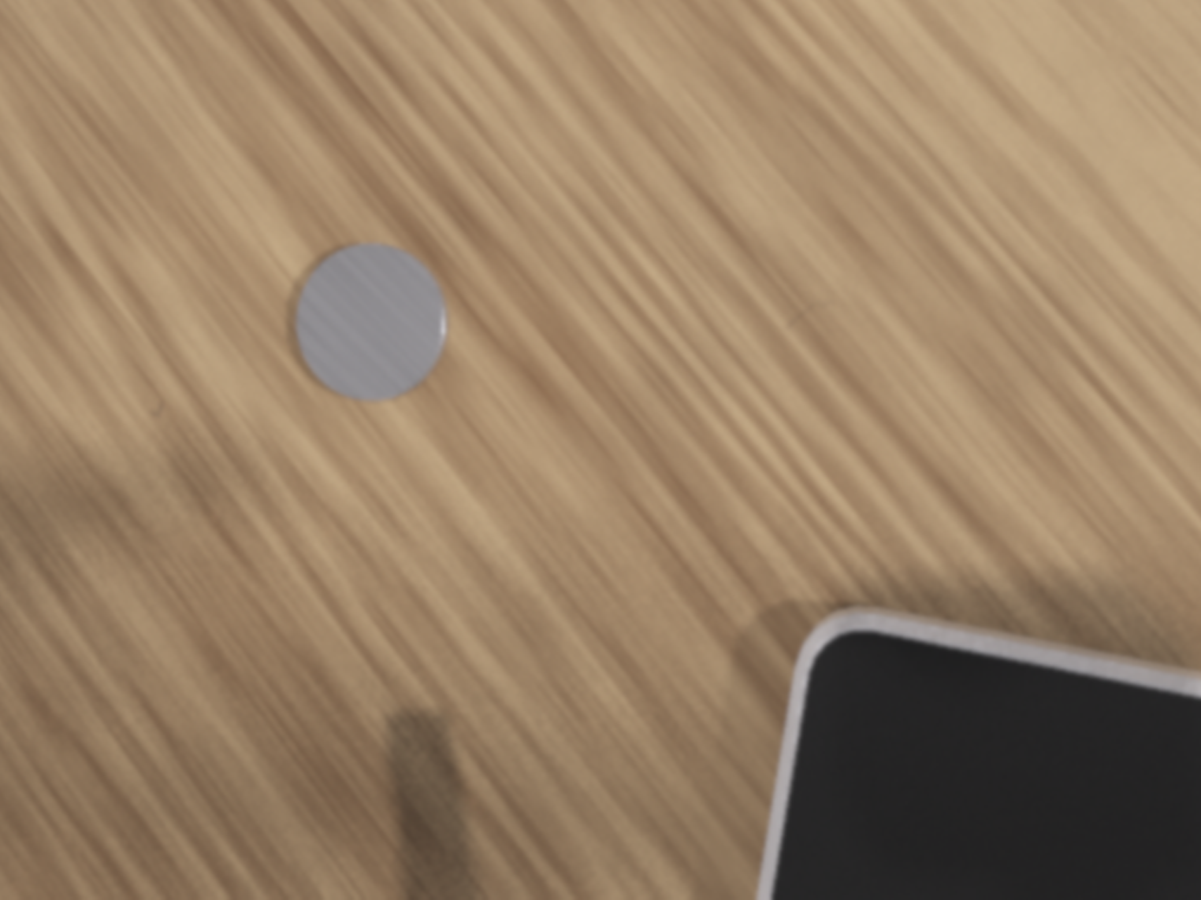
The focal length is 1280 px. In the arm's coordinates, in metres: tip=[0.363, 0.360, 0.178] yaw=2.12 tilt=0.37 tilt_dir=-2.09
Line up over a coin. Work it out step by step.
Coin: pixel (372, 322)
Spot straight below the gripper: (814, 537)
Gap right in the image ≈ -0.071 m
Gap up in the image ≈ 0.033 m
Image right, in the arm's axes = (cos(yaw), sin(yaw)) = (cos(2.12), sin(2.12)) = (-0.522, 0.853)
Image up, in the arm's axes = (-sin(yaw), cos(yaw)) = (-0.853, -0.522)
Move = gap right * image right + gap up * image up = -0.071 * (-0.522, 0.853) + 0.033 * (-0.853, -0.522) = (0.009, -0.078) m
Target = tip + move = (0.363, 0.360) + (0.009, -0.078) = (0.372, 0.282) m
Distance to move = sqrt(0.009^2 + (-0.078)^2) = 0.079 m
Lined up before the move (within 0.02 m)? 0.079 >= 0.02, so no
